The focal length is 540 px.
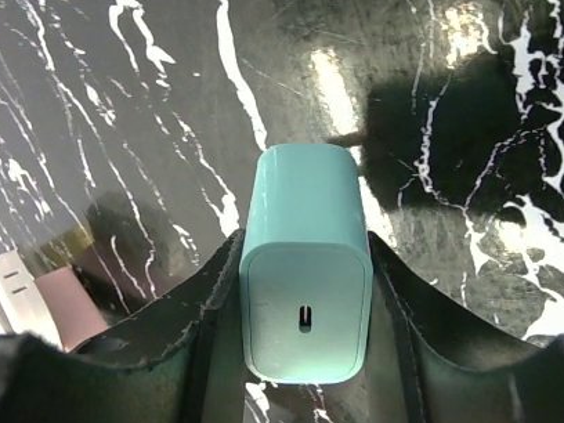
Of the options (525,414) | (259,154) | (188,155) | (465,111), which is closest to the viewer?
(525,414)

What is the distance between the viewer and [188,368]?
0.06 m

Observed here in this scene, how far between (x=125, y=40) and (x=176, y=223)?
82mm

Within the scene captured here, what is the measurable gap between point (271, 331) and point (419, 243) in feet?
0.19

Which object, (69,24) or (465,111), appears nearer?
(465,111)

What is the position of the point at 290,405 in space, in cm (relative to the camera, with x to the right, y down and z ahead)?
(0.5, 9.2, 26.3)

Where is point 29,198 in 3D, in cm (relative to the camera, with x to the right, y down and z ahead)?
(-15.9, -0.9, 34.8)

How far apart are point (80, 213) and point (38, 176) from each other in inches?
1.53

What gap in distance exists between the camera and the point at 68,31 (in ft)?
0.72

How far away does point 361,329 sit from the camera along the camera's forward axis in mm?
106

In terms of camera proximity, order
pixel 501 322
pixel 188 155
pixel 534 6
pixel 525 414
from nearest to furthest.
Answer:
pixel 525 414 → pixel 534 6 → pixel 501 322 → pixel 188 155

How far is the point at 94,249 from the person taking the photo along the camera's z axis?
0.32 meters

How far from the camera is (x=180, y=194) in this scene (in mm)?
228

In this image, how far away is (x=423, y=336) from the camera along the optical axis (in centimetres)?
7.7

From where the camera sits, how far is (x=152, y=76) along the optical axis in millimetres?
199

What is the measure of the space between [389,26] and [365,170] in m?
0.04

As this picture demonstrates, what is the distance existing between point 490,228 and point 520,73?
43 millimetres

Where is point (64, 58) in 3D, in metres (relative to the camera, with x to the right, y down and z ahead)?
(-0.094, -0.066, 0.233)

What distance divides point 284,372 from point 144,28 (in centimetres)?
12.8

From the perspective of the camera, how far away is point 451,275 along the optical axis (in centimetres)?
15.6

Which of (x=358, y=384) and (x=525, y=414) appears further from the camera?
(x=358, y=384)

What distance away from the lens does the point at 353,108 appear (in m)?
0.15

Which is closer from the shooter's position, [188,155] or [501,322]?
[501,322]
